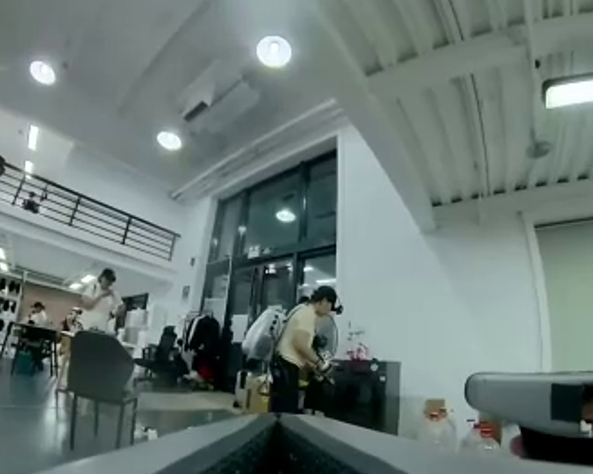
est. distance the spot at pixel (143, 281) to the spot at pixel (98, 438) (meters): 5.56
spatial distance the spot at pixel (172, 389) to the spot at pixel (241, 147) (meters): 5.23
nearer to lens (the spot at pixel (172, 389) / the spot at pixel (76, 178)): spot at pixel (172, 389)
